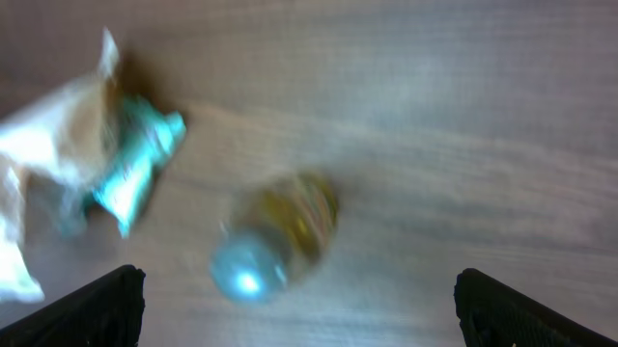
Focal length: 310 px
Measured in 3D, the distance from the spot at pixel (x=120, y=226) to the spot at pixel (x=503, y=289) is 346 millimetres.
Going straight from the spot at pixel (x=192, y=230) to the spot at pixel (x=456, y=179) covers 247 millimetres.
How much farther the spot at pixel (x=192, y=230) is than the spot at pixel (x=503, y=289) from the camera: 229 millimetres.
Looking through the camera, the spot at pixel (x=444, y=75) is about 260 millimetres away.
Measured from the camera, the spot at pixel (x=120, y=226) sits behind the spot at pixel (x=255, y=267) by 176 millimetres.
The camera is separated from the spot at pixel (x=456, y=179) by 262 millimetres.
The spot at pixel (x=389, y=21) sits 265 millimetres from the camera.
